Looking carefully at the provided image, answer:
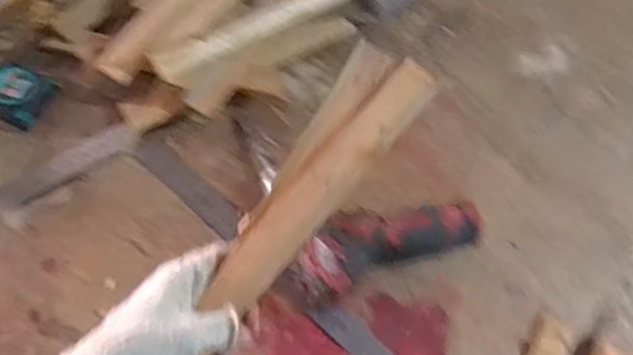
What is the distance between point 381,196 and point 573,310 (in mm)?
224

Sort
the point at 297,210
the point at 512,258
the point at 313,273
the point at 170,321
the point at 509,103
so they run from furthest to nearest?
the point at 509,103 → the point at 512,258 → the point at 313,273 → the point at 297,210 → the point at 170,321

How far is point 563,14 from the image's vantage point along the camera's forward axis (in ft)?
2.533

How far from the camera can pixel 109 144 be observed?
692mm

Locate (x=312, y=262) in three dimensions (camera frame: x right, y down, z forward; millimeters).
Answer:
(-4, 80, 606)

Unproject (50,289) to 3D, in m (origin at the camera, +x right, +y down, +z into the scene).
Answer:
(-0.263, 0.111, 0.637)

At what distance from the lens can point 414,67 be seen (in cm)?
48.4

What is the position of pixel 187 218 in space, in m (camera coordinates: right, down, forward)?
(-0.139, 0.044, 0.691)

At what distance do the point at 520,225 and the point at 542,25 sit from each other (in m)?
0.247

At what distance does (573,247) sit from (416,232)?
18.3cm

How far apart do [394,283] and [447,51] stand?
11.12 inches

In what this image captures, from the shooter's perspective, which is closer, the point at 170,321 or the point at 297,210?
the point at 170,321

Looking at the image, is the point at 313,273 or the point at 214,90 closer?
the point at 313,273

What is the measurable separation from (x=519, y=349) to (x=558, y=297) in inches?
2.74

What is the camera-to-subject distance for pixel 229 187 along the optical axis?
0.700m

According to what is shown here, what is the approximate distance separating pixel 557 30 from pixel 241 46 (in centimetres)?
37.4

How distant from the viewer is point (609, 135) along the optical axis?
0.726 m

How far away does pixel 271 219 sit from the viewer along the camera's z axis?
49.0 centimetres

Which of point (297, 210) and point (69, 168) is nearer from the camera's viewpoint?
point (297, 210)

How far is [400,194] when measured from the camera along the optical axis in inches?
27.12

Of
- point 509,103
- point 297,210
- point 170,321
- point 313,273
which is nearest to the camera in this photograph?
point 170,321

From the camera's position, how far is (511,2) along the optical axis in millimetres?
772

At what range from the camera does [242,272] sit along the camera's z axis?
48.1cm
